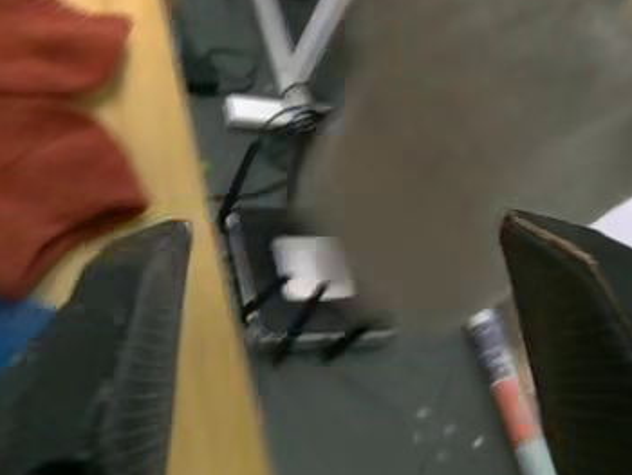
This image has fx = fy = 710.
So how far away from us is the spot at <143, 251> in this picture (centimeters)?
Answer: Somewhere near 8.6 centimeters.
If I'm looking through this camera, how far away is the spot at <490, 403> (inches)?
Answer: Approximately 44.6 inches.
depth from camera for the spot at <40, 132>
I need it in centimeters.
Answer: The spot at <40, 132> sits about 28.4 centimeters away.
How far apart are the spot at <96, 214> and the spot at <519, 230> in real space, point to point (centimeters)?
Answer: Close to 20.6 centimeters.
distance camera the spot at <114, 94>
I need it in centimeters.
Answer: I'd estimate 32.0 centimeters.
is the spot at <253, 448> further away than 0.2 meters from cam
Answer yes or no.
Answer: yes
